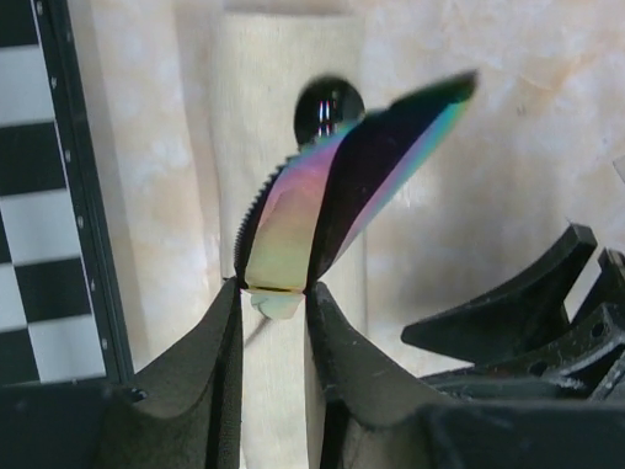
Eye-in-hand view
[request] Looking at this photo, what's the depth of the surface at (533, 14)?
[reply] Around 329 mm.
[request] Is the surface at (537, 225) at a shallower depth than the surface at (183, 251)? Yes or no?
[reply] No.
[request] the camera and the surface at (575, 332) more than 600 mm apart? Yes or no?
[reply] No.
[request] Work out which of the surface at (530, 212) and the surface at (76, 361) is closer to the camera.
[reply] The surface at (76, 361).
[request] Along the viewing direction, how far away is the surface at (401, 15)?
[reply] Around 311 mm.
